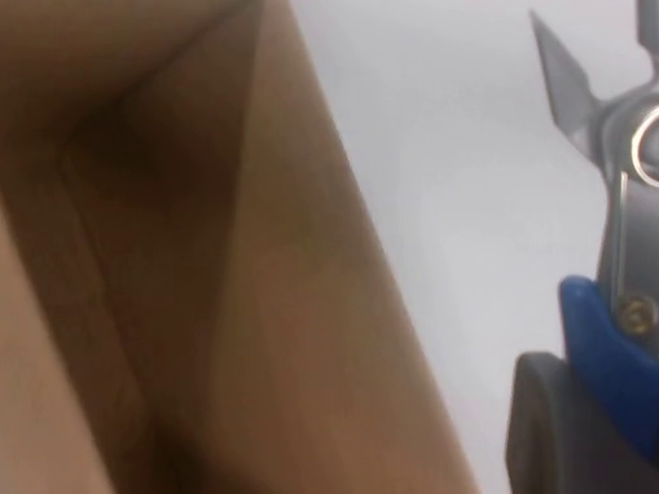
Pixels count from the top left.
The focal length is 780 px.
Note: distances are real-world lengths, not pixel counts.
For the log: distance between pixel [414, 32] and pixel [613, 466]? around 238 mm
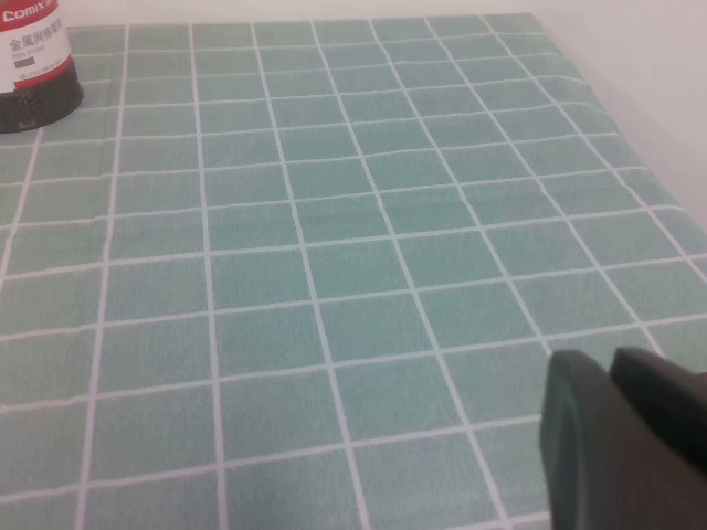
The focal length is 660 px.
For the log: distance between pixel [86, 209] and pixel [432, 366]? around 229 mm
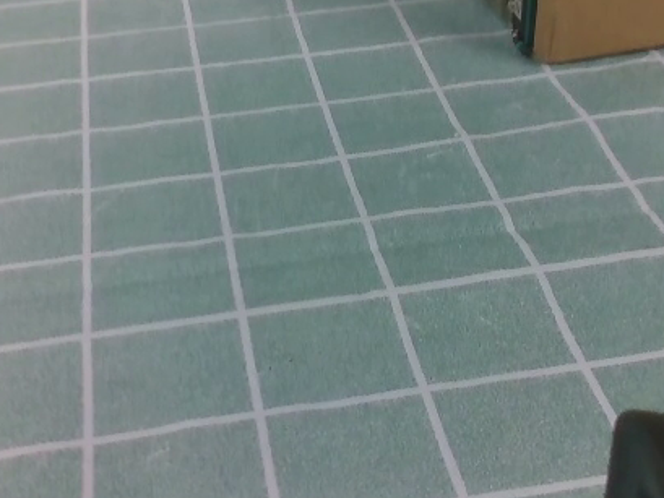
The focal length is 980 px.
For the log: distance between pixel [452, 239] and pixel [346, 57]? around 135 mm
